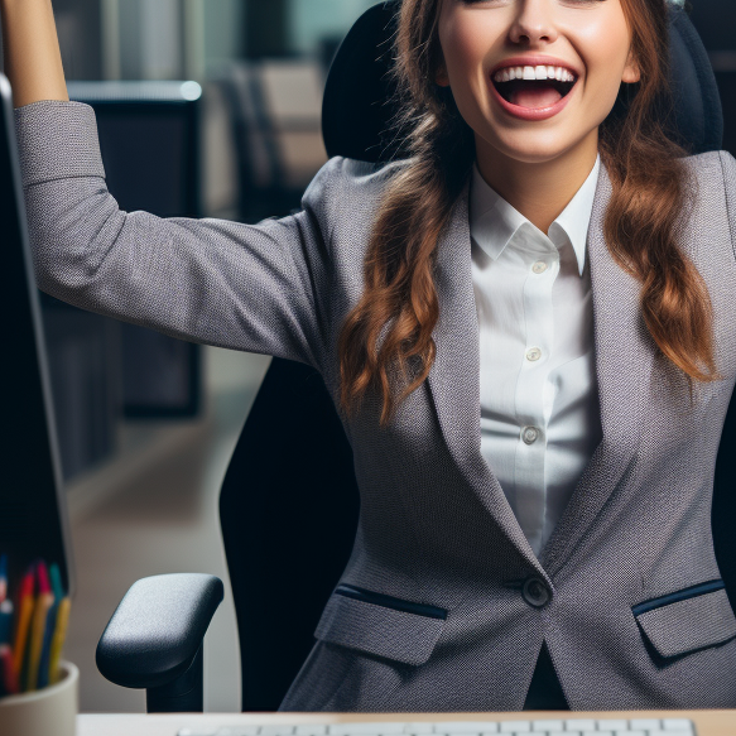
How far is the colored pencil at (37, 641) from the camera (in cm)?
72.2
